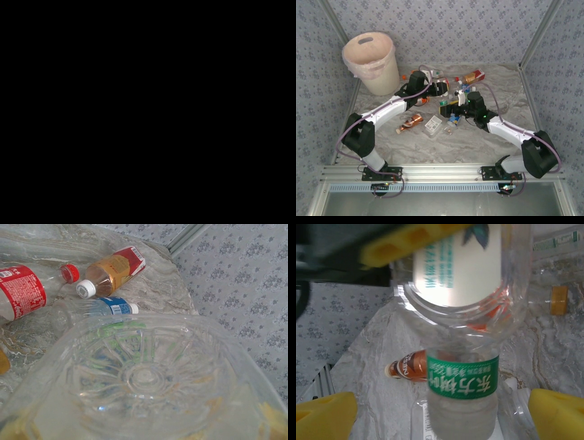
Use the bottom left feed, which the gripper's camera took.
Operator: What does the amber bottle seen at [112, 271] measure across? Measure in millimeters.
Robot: 60 millimeters
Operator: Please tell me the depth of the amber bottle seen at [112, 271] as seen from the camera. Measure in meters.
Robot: 0.329 meters
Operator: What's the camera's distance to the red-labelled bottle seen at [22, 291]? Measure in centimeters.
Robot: 21.7 centimeters
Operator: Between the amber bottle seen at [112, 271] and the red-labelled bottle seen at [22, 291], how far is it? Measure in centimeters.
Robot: 15.7 centimeters
